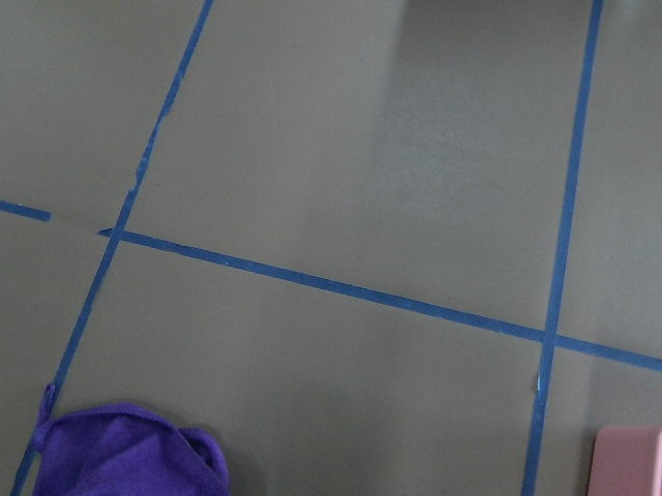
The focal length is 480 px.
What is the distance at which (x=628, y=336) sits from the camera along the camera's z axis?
1.315ft

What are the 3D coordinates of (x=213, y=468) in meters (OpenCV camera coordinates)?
(-0.096, 0.182, 0.390)

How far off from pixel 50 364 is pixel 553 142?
508 mm

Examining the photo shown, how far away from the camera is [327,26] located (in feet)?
1.653

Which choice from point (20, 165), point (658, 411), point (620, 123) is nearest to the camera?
point (658, 411)

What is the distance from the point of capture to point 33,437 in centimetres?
41.0

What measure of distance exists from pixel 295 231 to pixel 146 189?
15.5cm

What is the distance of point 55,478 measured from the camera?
0.392 metres

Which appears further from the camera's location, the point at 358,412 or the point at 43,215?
the point at 43,215

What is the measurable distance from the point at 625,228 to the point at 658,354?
4.36 inches

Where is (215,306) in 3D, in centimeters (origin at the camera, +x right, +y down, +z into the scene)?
(-10.5, 5.5, 43.3)

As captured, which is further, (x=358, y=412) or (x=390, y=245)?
(x=390, y=245)

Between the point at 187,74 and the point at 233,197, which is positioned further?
the point at 187,74

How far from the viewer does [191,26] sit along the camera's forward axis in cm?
51.7

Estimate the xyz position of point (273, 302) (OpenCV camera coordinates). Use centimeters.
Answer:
(-5.2, 5.1, 43.1)

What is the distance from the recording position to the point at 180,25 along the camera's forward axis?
1.698 ft

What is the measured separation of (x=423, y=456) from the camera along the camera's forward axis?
38.8 centimetres

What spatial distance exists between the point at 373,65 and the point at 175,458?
0.410 metres

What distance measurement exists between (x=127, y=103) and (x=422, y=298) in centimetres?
35.9

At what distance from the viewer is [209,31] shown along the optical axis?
51.3 centimetres

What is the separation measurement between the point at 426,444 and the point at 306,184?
254 millimetres

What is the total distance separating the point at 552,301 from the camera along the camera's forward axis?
1.355 feet

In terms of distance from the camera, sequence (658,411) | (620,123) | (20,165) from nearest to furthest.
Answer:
(658,411)
(620,123)
(20,165)
